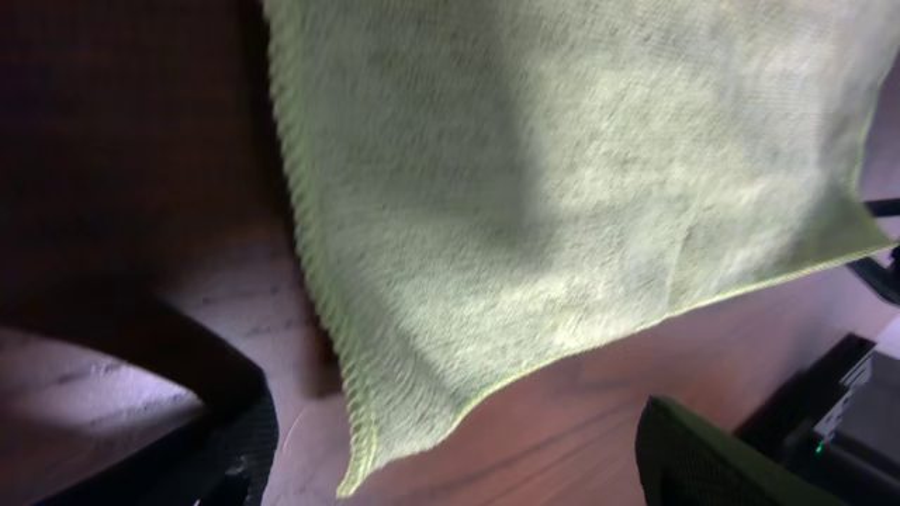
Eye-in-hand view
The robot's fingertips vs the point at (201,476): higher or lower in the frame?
higher
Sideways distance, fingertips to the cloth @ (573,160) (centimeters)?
right: 3.3
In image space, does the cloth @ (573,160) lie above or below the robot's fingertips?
above
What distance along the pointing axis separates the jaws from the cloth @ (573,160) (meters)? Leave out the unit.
0.053
